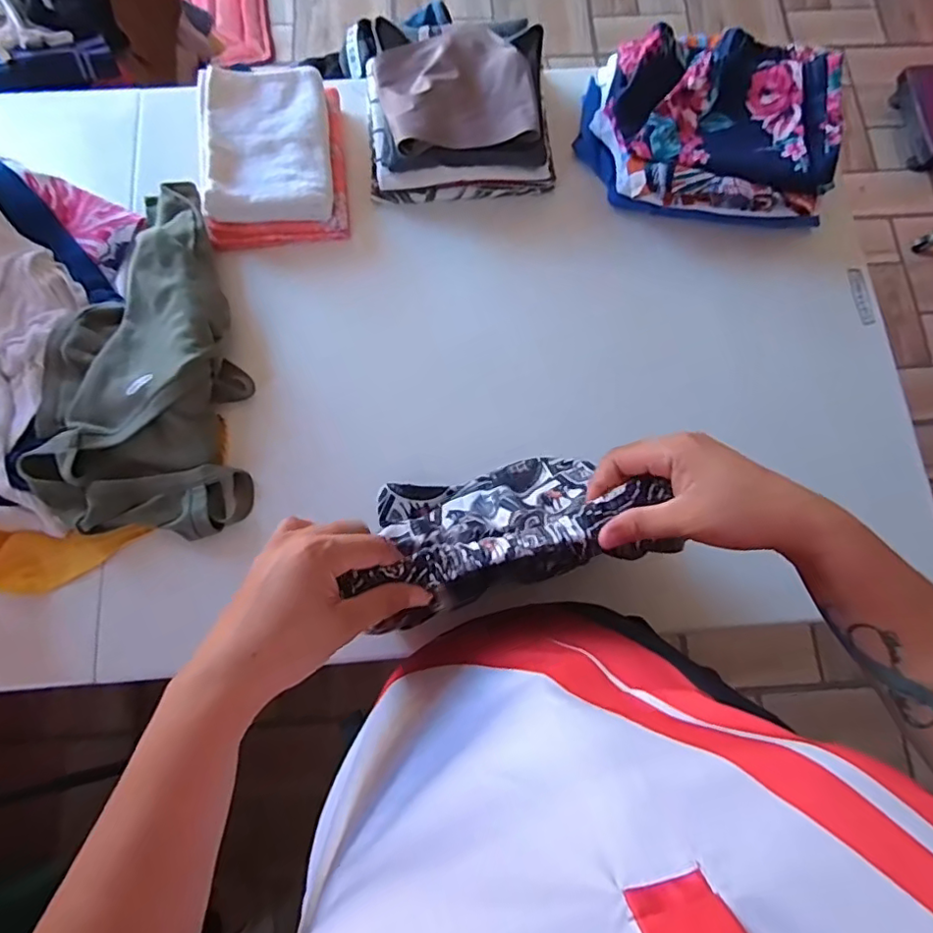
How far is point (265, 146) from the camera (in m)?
0.660
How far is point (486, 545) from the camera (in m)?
0.473
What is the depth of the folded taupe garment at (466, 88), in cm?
66.2
